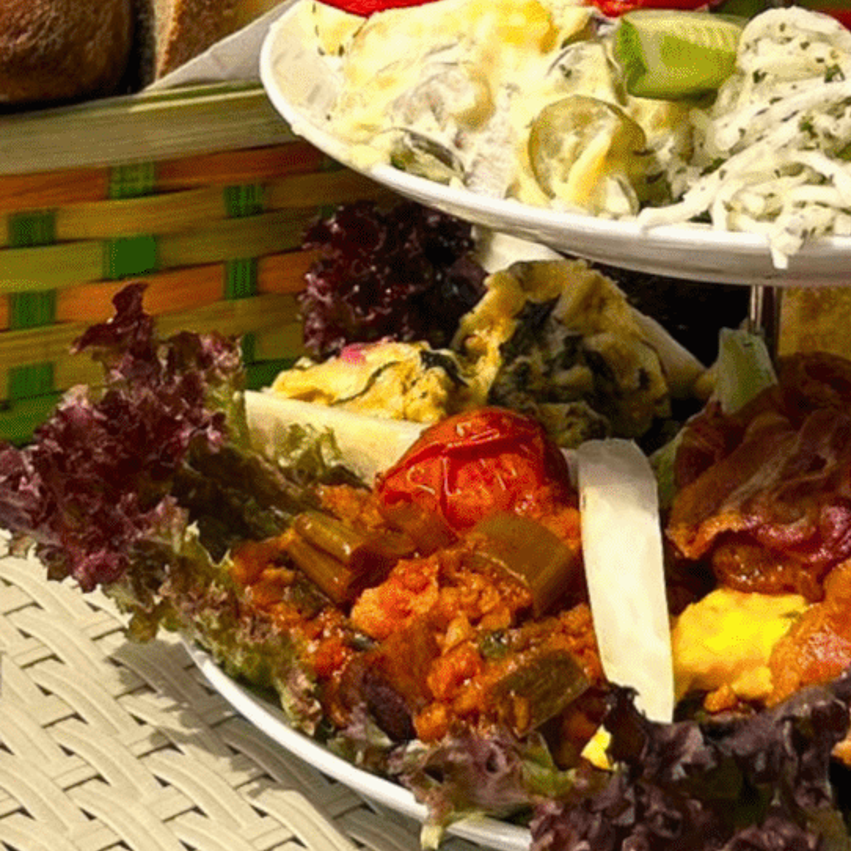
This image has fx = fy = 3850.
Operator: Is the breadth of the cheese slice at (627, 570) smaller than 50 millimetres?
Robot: Yes.
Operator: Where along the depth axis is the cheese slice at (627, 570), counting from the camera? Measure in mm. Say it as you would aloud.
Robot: One thousand one hundred thirteen millimetres.
